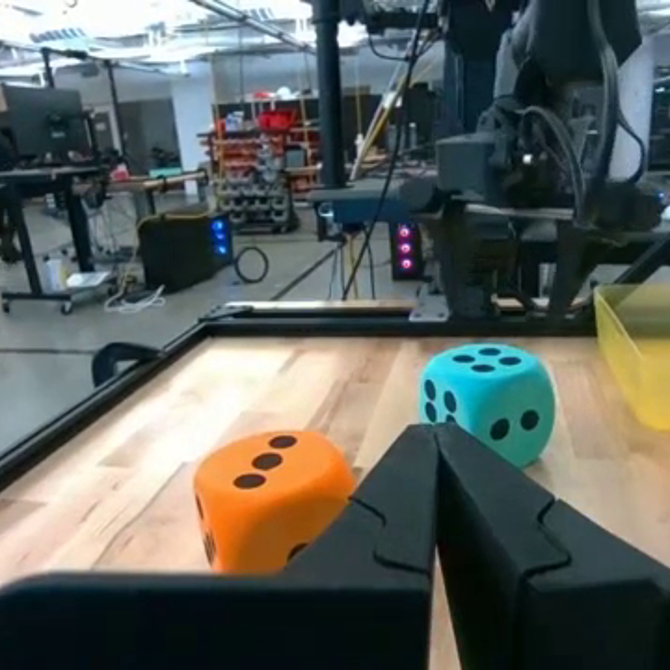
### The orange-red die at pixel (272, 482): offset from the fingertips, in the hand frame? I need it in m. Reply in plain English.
To get to the orange-red die at pixel (272, 482): 0.067 meters to the left, 0.123 meters down and 0.176 meters forward.

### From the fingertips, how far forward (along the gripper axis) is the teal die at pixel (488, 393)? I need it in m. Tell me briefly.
0.296 meters more.

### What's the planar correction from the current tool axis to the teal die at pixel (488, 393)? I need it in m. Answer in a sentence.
To line the gripper up with the teal die at pixel (488, 393) in its own frame, it should move 0.067 meters to the right and 0.127 meters down.

